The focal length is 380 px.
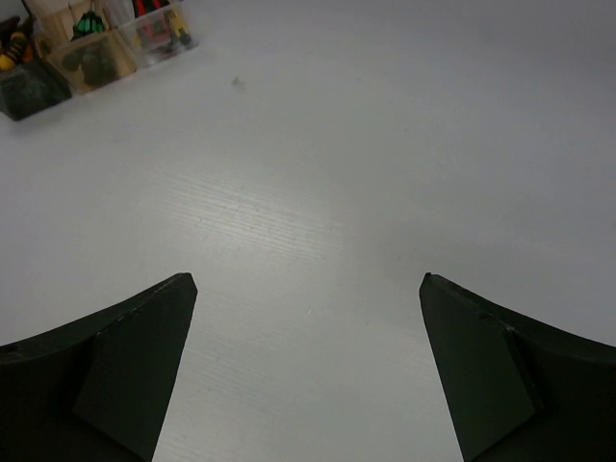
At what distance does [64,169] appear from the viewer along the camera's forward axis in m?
0.416

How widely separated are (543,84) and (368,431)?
39.8cm

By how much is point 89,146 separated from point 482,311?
45.0 cm

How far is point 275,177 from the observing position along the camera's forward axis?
1.293ft

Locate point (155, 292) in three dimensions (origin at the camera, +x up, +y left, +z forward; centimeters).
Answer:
(-2.0, 4.7, 12.0)

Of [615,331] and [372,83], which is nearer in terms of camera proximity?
[615,331]

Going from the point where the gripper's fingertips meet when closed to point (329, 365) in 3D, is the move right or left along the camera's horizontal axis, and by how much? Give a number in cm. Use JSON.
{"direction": "right", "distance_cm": 2.2}

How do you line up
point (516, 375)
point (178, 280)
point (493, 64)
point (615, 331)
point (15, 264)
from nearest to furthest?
point (516, 375) < point (178, 280) < point (615, 331) < point (15, 264) < point (493, 64)

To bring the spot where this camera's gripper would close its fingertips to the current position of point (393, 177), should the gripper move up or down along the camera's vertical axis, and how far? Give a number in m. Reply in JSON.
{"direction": "up", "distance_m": 0.073}

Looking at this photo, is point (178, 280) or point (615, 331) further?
point (615, 331)

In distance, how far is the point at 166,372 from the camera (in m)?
0.122

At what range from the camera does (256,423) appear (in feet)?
1.049

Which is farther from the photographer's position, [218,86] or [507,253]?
[218,86]

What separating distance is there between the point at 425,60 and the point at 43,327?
488 mm

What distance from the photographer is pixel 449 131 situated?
397 millimetres

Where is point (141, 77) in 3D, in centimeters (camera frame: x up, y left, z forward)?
(18.2, 19.5, 45.1)

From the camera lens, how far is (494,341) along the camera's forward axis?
0.292ft

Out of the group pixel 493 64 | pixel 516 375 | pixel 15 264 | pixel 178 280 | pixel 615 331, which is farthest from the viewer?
pixel 493 64

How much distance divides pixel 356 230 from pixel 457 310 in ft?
0.851

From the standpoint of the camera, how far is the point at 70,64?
40.6cm

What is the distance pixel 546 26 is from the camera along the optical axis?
1.421 ft

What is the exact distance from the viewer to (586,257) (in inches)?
13.57

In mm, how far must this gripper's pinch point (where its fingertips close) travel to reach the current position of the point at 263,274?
217

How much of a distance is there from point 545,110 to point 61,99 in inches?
21.48

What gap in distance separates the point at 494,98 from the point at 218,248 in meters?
0.333

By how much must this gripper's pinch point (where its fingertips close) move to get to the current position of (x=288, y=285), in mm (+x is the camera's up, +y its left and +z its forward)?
(-32, 15, 207)

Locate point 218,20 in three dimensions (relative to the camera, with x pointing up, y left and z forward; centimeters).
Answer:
(26.2, 10.9, 47.2)
